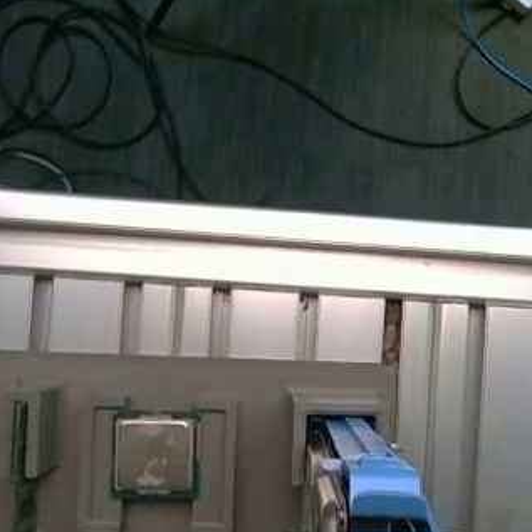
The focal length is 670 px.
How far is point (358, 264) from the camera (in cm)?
31.2
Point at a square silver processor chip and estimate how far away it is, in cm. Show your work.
Position in the image: (153, 442)
Opposite edges: (154, 498), (156, 414)
Span in the image = √((156 - 154)² + (498 - 414)²) = 84 px
Real span ≈ 3.6 cm
Depth = focal length · real span / span in the image = 670 · 3.6 / 84 = 28.7 cm
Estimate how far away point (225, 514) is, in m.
0.29
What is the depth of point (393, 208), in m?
1.15
